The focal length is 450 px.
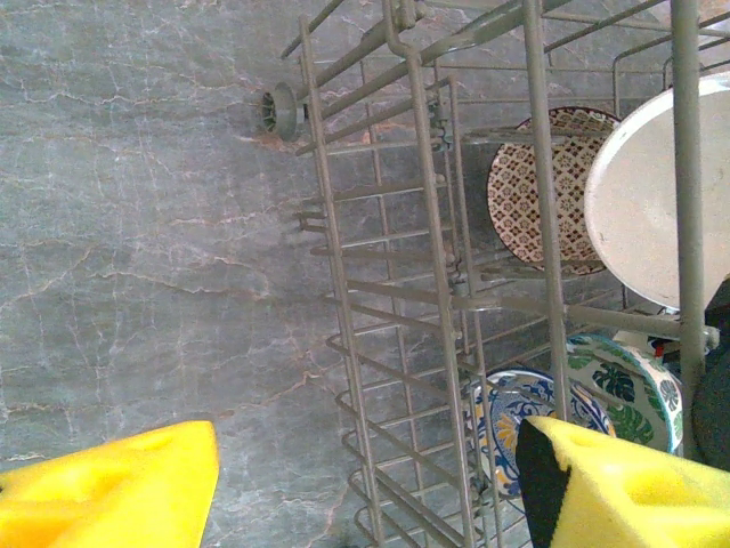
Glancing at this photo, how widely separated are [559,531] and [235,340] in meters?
0.248

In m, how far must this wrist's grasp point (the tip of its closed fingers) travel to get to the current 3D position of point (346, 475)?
0.273

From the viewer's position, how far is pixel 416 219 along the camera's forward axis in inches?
14.19

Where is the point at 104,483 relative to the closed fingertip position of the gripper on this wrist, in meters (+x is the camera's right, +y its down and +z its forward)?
(-0.043, -0.001, -0.021)

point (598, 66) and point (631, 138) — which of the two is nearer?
point (631, 138)

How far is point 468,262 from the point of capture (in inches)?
14.97

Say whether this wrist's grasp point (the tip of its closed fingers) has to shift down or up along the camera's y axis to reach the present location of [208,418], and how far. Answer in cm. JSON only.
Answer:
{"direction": "down", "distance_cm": 5.7}

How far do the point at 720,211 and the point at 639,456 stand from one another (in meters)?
0.233

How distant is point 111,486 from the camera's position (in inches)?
2.79

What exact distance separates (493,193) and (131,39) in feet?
0.871

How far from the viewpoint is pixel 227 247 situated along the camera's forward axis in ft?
0.945

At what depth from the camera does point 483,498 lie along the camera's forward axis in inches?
14.64

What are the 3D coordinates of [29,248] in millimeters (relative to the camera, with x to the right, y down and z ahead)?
(-176, -14, 236)

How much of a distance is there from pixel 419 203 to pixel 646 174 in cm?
15.9

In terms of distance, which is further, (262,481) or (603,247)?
(262,481)

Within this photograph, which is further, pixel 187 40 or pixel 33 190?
pixel 187 40

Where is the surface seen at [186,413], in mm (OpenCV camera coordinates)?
(-109, 87, 280)

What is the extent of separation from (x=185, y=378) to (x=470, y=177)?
275mm

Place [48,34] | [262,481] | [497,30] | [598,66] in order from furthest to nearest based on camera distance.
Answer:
[598,66], [262,481], [48,34], [497,30]

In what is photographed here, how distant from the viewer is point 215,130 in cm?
28.0

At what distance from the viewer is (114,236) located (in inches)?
10.08

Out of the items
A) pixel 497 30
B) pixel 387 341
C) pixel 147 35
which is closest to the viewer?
pixel 497 30

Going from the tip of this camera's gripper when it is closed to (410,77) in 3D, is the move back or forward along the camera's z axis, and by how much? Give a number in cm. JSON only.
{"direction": "forward", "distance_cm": 6.2}

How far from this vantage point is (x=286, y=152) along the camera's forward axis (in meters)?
0.304

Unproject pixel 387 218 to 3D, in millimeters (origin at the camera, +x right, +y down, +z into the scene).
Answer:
(21, -43, 346)

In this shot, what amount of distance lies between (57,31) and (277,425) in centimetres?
26.7

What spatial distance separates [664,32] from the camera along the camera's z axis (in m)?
0.524
